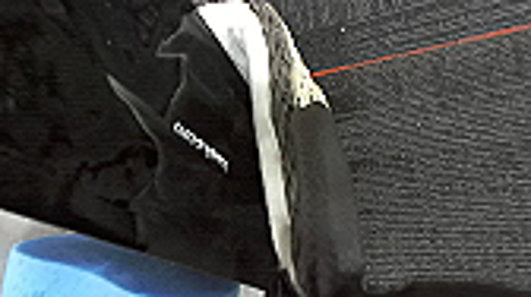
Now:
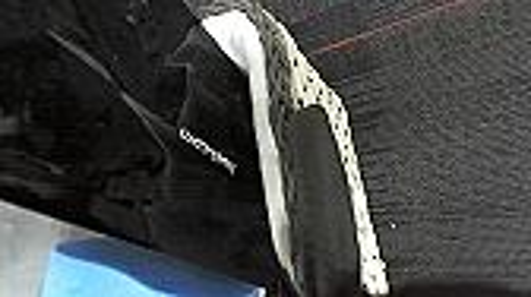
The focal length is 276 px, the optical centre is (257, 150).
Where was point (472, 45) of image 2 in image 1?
[476, 95]
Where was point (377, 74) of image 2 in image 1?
[360, 116]
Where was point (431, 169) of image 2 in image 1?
[419, 245]
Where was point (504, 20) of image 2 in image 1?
[514, 71]
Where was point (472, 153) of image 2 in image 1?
[472, 231]
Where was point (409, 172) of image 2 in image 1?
[391, 245]
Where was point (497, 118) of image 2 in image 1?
[505, 190]
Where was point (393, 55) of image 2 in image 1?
[380, 95]
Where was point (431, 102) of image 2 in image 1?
[423, 159]
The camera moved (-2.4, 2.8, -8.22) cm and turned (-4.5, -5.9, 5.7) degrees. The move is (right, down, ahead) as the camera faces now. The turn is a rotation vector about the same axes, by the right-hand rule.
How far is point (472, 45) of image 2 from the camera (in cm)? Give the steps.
Same point in image 1: (476, 95)
Lens distortion: small
Without the rotation = (476, 95) rotated by (4.5, 5.9, -5.7) degrees = (524, 40)
Parallax in x = 524 - 472 = 52 px
Pixels from centre = 524 - 257 = 267 px
Depth = (focal length × move right - pixels from centre × move ahead) / parallax = (276 × (-2.4) - 267 × (-8.22)) / 52 = (-662.4 - (-2194.74)) / 52 = 1532.34 / 52 = 29.5 cm
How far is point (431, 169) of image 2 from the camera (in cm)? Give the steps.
Same point in image 1: (419, 245)
Lens distortion: small
Without the rotation = (419, 245) rotated by (4.5, 5.9, -5.7) degrees = (464, 209)
Parallax in y = 209 - 169 = 40 px
Pixels from centre = 209 - 150 = 59 px
Depth = (focal length × move down - pixels from centre × move ahead) / parallax = (276 × 2.8 - 59 × (-8.22)) / 40 = (772.8 - (-484.98)) / 40 = 1257.78 / 40 = 31.4 cm
